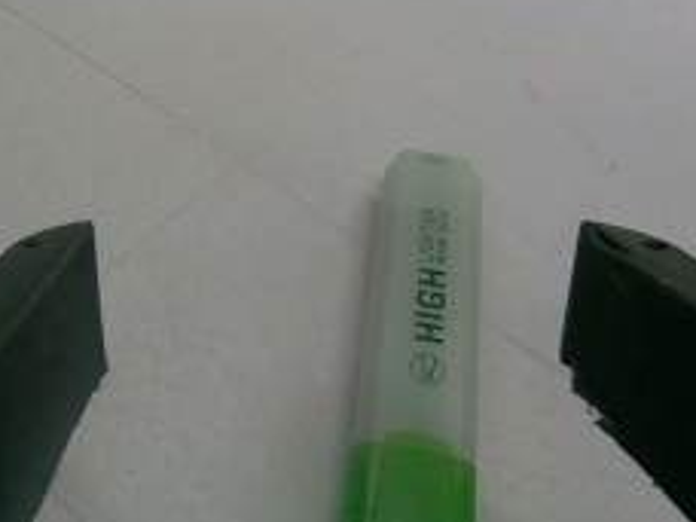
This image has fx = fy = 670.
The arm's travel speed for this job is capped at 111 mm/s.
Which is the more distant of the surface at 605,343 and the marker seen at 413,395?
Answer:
The marker seen at 413,395.
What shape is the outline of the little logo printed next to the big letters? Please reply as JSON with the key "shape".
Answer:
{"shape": "circle"}
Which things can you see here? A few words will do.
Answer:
Highlighter, two gripper fingers, pale surface
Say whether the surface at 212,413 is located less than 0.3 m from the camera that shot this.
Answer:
Yes.
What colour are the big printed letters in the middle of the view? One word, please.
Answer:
Green
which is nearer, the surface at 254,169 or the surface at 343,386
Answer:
The surface at 343,386.
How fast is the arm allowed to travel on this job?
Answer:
The arm may travel at up to 111 mm/s.
